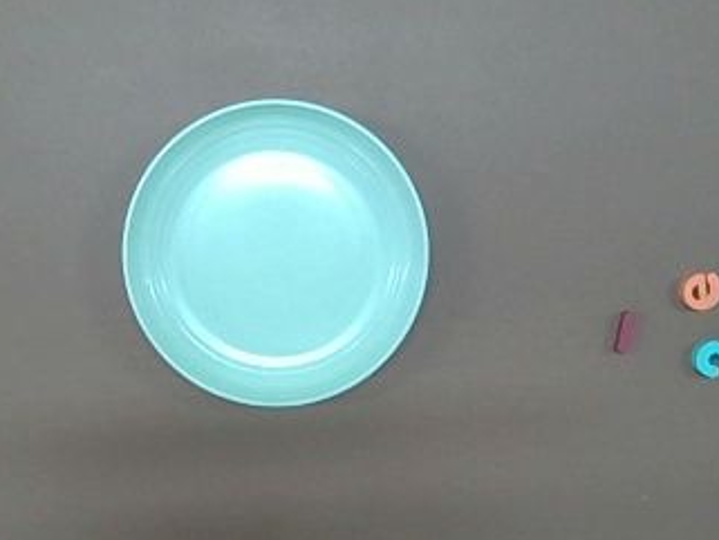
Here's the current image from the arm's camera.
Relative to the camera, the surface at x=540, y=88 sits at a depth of 23.3 in.
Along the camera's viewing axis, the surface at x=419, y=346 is 23.4 in out.
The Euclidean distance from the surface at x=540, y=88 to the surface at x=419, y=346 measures 7.4 in.
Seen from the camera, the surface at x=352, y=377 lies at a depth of 22.4 in.
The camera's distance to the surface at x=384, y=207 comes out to 22.6 in.
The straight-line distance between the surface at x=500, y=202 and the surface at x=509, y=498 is 8.0 in.
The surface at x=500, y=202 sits 23.4 in from the camera.
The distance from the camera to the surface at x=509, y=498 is 23.9 in.
